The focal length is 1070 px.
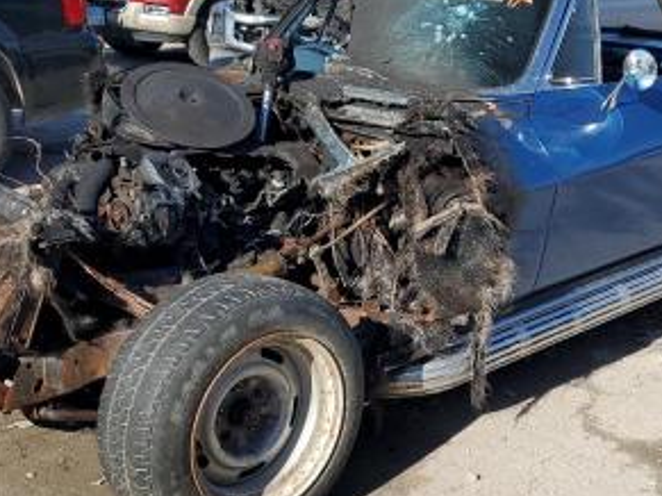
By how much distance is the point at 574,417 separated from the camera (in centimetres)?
409

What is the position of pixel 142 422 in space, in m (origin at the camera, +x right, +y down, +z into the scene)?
(-0.50, 0.46, 2.91)

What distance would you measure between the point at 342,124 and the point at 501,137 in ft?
2.06

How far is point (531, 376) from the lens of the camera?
445cm

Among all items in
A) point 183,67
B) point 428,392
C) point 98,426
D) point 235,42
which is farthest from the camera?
point 235,42

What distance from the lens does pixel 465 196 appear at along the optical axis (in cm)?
348

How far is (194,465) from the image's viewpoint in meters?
3.03

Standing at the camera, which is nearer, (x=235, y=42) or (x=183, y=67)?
(x=183, y=67)

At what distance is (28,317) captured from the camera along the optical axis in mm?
3092

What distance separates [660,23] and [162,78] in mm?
2277

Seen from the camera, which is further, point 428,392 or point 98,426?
point 428,392

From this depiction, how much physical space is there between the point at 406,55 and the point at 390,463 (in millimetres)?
1560

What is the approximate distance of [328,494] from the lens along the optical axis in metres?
3.41

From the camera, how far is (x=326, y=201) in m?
3.60

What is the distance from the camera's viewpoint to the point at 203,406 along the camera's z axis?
118 inches

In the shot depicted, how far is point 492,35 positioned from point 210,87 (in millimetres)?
1082

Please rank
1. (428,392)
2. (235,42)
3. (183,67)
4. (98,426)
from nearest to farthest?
(98,426)
(428,392)
(183,67)
(235,42)

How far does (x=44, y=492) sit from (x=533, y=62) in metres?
2.26

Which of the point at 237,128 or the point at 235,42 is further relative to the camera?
the point at 235,42

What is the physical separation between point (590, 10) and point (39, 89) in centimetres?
368

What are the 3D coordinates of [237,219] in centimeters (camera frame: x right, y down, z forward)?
(-32, -10, 375)

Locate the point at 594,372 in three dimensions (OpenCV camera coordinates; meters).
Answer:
(1.12, 0.53, 4.49)

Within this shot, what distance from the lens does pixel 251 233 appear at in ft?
12.4
